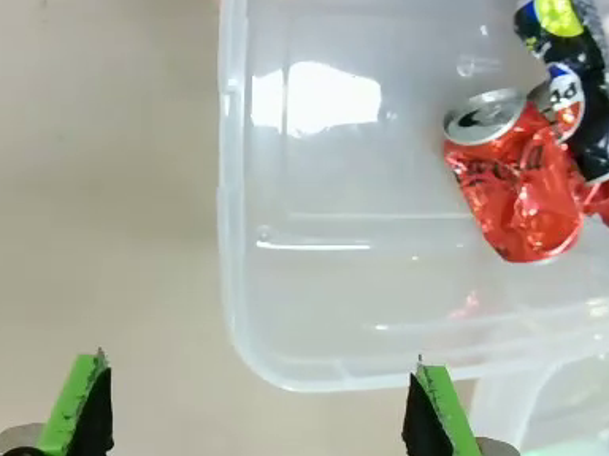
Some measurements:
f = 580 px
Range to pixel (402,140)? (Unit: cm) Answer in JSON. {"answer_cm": 41.1}
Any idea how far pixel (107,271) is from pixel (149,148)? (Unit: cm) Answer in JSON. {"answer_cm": 9.5}
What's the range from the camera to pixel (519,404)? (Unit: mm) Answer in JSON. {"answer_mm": 451}
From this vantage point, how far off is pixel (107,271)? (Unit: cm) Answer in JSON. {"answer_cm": 39.2}
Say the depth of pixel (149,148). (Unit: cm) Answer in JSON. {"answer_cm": 37.6}
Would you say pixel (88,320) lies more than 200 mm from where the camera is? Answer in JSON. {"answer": true}
